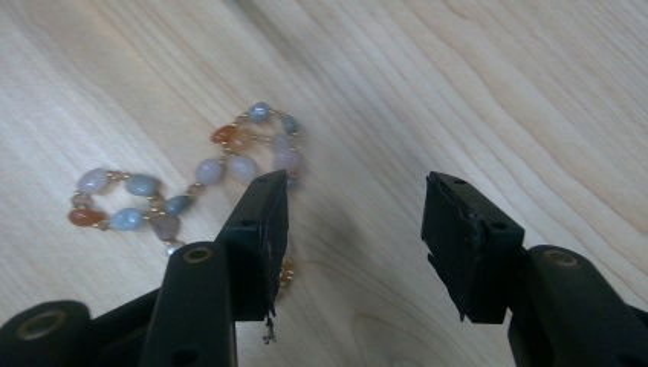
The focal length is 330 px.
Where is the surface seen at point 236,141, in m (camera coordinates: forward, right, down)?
(0.133, -0.035, -0.017)

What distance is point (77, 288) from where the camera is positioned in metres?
0.120

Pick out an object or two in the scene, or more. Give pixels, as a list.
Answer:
- gold chain (210, 172)

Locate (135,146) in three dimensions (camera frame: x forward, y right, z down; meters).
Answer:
(0.129, -0.073, -0.014)

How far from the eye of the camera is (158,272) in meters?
0.124

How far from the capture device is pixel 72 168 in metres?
0.125

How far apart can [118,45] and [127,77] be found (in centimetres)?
1.4

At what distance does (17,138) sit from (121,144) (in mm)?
37

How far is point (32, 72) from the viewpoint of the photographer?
0.420 ft

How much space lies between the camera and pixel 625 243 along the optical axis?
0.147 m

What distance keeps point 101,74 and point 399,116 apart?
122 mm

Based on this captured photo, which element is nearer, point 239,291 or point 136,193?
point 239,291

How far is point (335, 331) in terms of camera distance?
0.422 ft

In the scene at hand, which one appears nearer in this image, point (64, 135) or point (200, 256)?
point (200, 256)

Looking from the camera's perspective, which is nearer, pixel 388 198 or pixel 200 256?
pixel 200 256

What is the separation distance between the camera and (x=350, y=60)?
0.471ft

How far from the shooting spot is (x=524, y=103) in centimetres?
15.0
